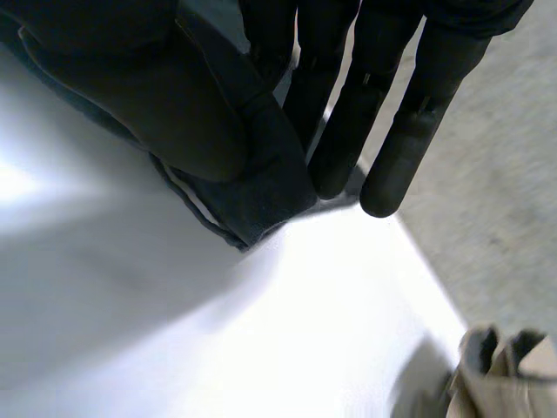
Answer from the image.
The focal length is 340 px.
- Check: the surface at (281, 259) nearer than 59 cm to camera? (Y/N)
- Y
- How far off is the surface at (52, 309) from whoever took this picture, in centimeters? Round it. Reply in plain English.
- I'd estimate 14 cm.
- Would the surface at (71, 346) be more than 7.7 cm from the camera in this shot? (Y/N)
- Y
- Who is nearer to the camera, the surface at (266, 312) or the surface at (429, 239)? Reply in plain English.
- The surface at (266, 312) is nearer the lens.
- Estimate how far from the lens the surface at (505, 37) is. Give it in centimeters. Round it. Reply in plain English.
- 48 cm, roughly.
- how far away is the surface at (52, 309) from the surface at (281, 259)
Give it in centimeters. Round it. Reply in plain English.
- My estimate is 16 cm.
